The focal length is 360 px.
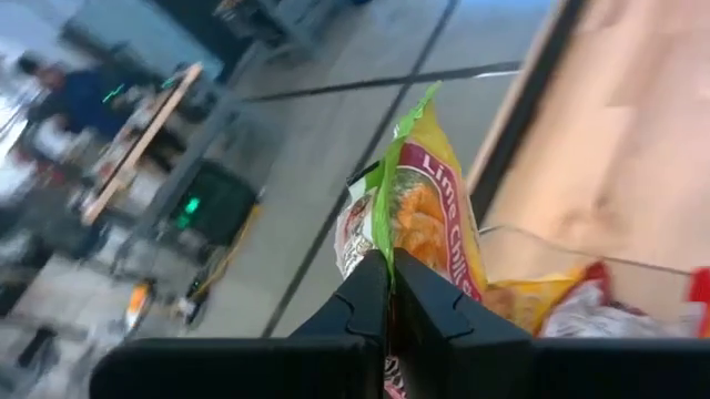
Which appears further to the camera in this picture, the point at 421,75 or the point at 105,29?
the point at 105,29

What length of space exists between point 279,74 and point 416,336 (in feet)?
14.408

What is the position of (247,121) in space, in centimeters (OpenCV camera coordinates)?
(-102.4, -76.8, 336.4)

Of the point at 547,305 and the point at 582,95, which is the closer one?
the point at 547,305

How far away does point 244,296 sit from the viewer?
90.60 inches

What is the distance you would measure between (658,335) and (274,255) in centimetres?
225.8

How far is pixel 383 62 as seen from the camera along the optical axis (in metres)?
2.651

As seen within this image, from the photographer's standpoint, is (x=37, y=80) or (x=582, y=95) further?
(x=37, y=80)

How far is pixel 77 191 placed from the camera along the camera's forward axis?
2.977m

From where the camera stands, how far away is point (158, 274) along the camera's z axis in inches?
125.48

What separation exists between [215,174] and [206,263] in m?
0.747

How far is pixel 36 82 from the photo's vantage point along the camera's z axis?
9.541 feet

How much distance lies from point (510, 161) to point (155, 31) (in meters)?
4.172

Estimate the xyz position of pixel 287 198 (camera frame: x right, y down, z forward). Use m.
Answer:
(-0.493, -0.030, 2.561)

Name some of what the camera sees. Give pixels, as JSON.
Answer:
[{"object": "yellow-and-red snack bag", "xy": [427, 216]}]

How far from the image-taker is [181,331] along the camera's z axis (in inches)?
102.11

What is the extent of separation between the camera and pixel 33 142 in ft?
9.455

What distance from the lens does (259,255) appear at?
2.441m
